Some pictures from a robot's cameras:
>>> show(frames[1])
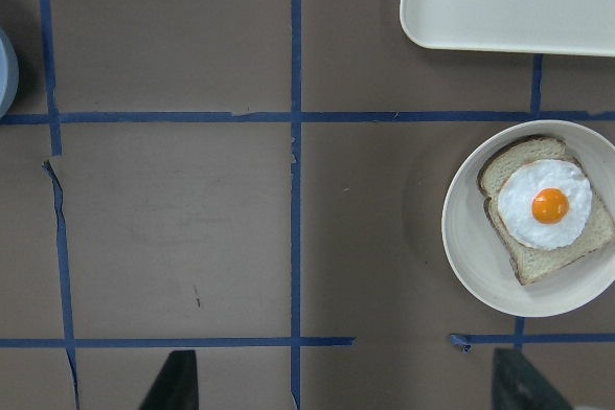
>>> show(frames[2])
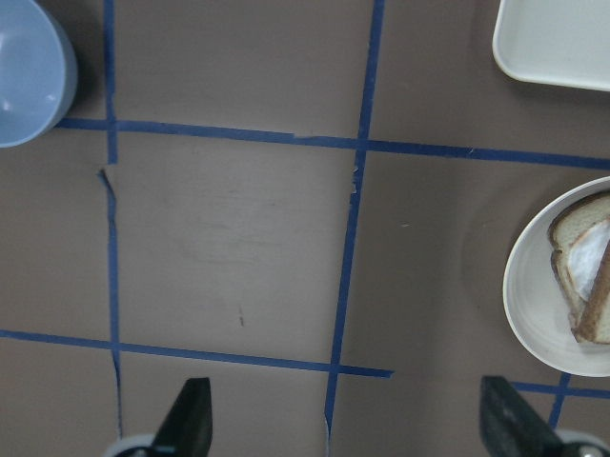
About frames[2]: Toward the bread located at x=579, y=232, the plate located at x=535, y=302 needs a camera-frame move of 2 centimeters to the right, 7 centimeters up and 4 centimeters back.
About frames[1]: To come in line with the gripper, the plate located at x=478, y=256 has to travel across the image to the left.
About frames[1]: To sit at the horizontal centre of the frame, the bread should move left.
